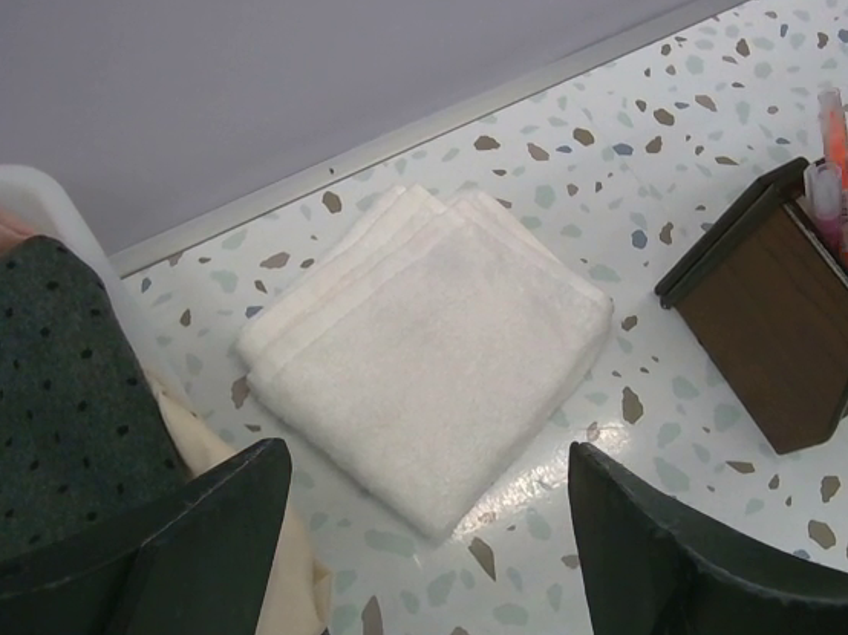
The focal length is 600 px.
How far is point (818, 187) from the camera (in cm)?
26.4
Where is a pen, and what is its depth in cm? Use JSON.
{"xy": [833, 112], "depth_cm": 26.3}
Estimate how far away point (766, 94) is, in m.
0.49
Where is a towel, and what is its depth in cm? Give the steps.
Pixel: (421, 366)
Edges: (328, 454), (523, 228)
Size in pixels = sqrt((523 - 328)^2 + (454 - 228)^2) = 298 px
Physical size: about 19.5 cm
Depth = focal length * physical size / size in pixels = 600 * 19.5 / 298 = 39.3 cm
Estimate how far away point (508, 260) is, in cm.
39.0
